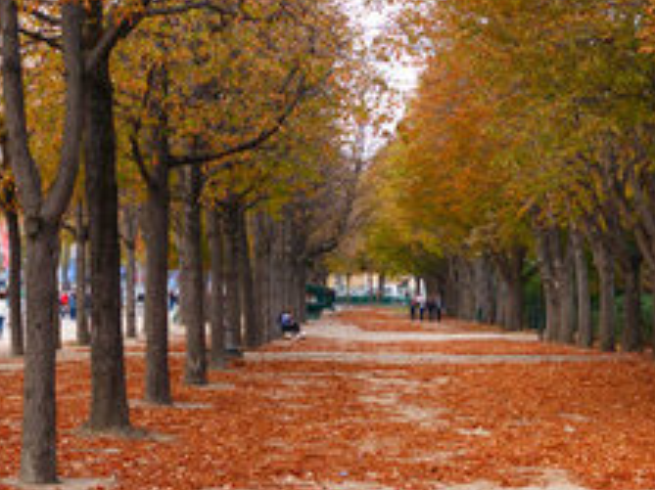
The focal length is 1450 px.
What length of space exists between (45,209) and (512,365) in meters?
23.6

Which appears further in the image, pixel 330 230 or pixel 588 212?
pixel 330 230

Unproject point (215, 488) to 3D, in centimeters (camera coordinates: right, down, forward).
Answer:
(-108, 236, 1411)

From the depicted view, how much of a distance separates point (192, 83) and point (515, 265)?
146 feet

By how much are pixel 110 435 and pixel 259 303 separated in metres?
32.7

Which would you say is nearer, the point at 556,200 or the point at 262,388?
the point at 262,388

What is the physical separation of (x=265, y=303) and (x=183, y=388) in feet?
91.1

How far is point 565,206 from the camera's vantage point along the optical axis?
41388 millimetres

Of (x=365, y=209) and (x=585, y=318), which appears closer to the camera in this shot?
(x=585, y=318)

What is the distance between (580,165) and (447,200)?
1826 cm

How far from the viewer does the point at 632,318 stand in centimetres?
4388

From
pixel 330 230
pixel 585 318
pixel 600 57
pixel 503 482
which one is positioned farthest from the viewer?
pixel 330 230

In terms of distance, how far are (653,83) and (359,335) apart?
133 feet

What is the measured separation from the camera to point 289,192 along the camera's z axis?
33985 mm

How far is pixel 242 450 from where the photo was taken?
682 inches

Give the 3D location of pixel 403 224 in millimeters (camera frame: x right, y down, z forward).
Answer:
(3920, -1047, 74164)

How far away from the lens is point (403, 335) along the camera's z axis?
63631 millimetres

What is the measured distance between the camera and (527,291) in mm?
78782

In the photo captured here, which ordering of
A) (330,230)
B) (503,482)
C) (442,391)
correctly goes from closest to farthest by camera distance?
1. (503,482)
2. (442,391)
3. (330,230)

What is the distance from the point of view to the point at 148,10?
15.9 metres

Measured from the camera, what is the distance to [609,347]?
45.9 meters

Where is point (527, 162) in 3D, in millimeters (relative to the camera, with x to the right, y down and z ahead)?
(5024, -2065, 36343)

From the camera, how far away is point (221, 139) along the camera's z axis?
24.8 m
